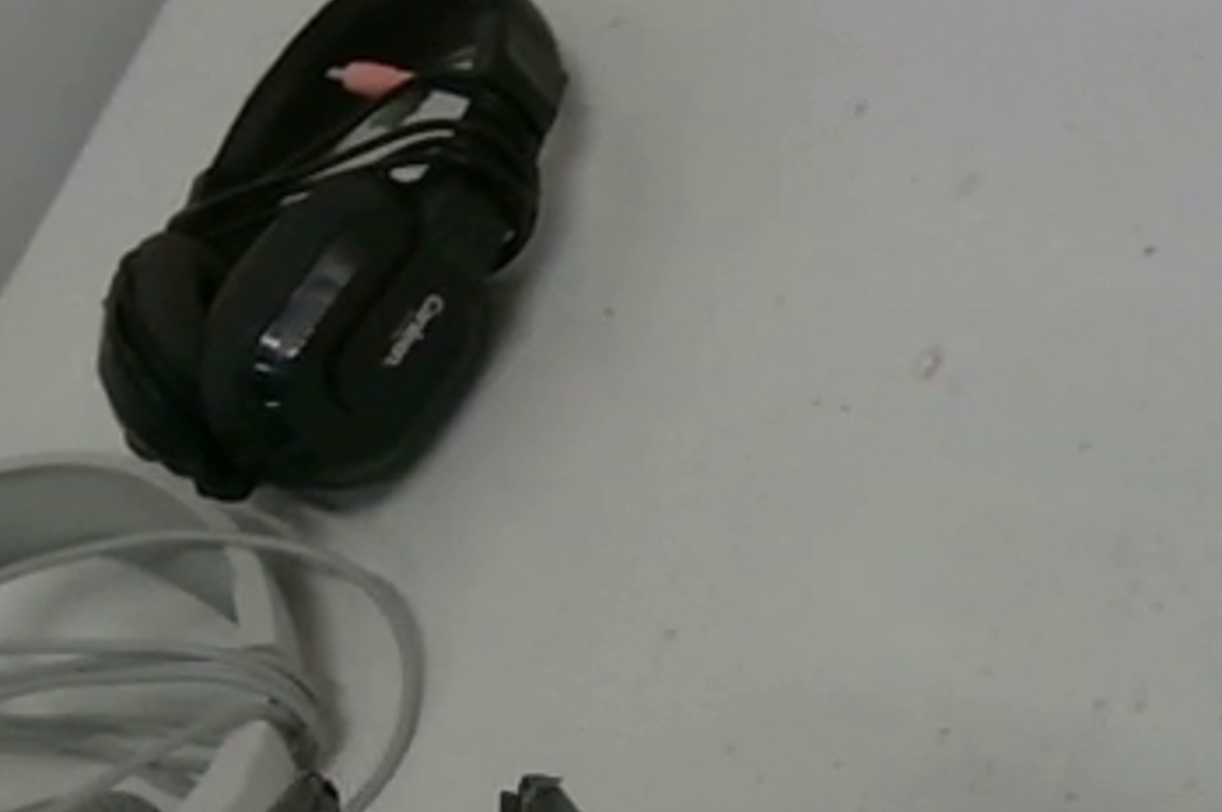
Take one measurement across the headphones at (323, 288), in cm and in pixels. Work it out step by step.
Real size ~ 16.3 cm
Opposite edges: (182, 473), (535, 12)
Size in pixels = sqrt((535 - 182)**2 + (473 - 12)**2) = 581 px
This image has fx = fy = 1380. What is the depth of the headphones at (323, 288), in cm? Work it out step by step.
Distance from the camera = focal length * real size / size in pixels = 1380 * 16.3 / 581 = 38.7 cm
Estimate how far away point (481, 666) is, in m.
0.35
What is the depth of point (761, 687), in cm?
29.7
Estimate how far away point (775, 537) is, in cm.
30.9
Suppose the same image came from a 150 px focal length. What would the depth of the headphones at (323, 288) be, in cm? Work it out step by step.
Distance from the camera = focal length * real size / size in pixels = 150 * 16.3 / 581 = 4.2 cm
